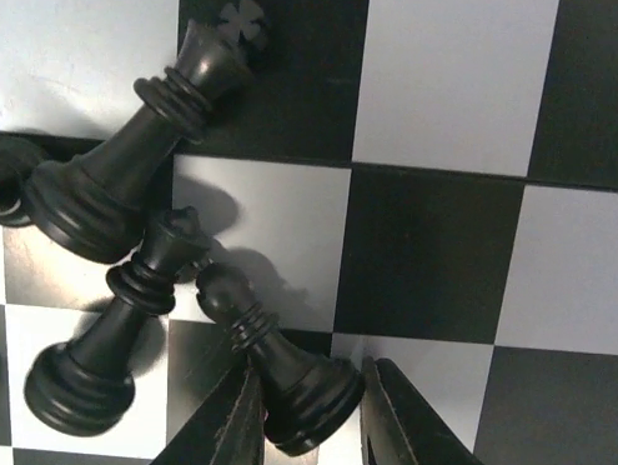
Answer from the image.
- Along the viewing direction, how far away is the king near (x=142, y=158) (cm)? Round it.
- It's about 7 cm away.
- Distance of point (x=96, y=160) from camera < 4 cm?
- No.
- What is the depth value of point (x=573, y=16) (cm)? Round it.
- Close to 8 cm.
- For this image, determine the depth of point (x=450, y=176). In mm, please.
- About 87 mm.
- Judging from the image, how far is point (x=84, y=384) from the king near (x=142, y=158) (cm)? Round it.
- I get 4 cm.
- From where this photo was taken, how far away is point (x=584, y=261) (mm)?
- Roughly 92 mm.
